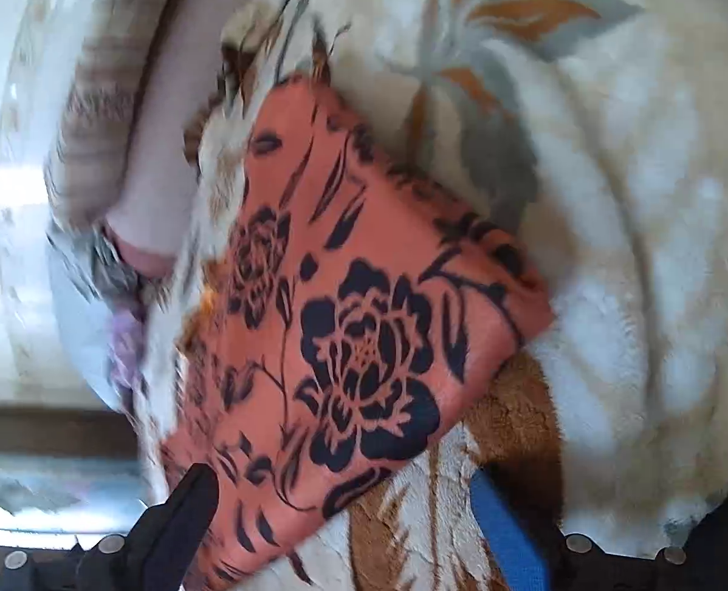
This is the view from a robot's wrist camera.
camera-to-spot at pixel (231, 188) distance:
39.8 centimetres.
the cloth near (352, 324) depth value:
12.5 centimetres.
the spot at pixel (109, 474) depth:
103.6 centimetres.
the spot at pixel (349, 542) range from camera:
13.6 centimetres.
